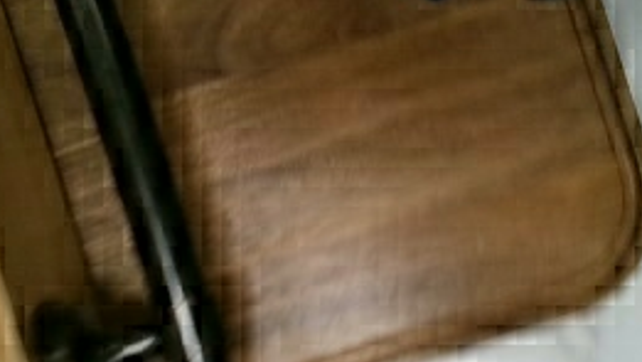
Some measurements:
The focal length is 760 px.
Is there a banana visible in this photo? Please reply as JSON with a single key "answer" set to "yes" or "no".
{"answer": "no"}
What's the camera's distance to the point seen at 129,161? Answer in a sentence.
Seen from the camera, the point seen at 129,161 lies at a depth of 281 mm.
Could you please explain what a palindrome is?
A palindrome is a word or phrase that reads the same forwards and backwards, such as "level".
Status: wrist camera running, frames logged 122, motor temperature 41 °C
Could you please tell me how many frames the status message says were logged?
122 frames
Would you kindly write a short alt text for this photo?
Blurry close-up of a rounded brown wooden surface
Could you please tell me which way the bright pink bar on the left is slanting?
The bar on the left is black rather than pink, and it slants down to the right.
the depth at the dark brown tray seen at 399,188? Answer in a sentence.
The camera is separated from the dark brown tray seen at 399,188 by 349 mm.
